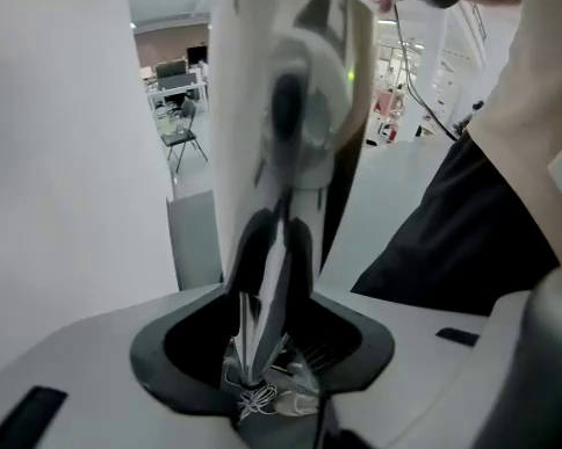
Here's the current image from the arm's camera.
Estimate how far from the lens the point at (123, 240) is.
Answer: The camera is 39.4 centimetres from the point at (123, 240).
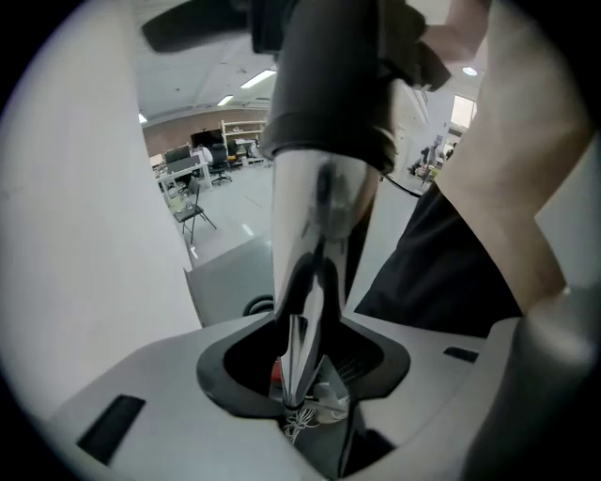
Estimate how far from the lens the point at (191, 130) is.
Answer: The camera is 367.1 centimetres from the point at (191, 130).
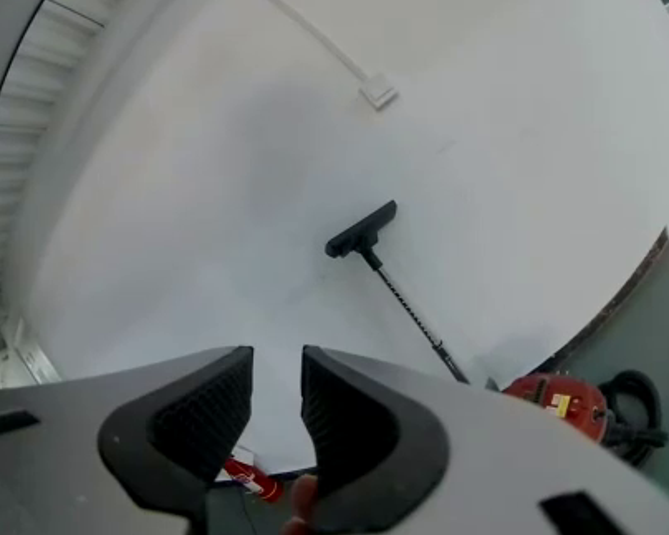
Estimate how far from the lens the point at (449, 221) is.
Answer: The camera is 81.7 centimetres from the point at (449, 221).
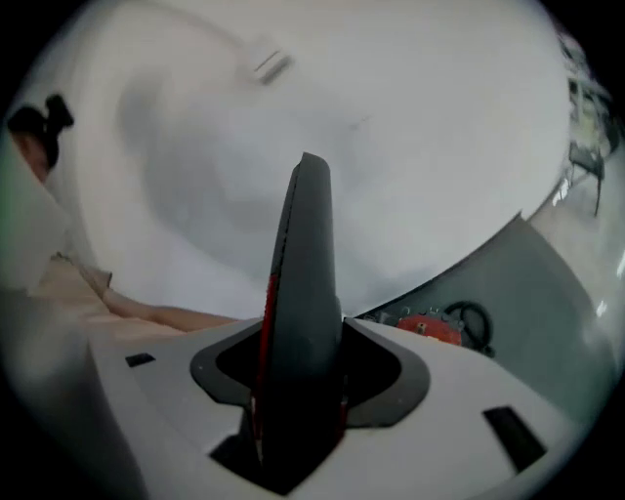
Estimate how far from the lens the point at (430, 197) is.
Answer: The camera is 44.7 centimetres from the point at (430, 197).
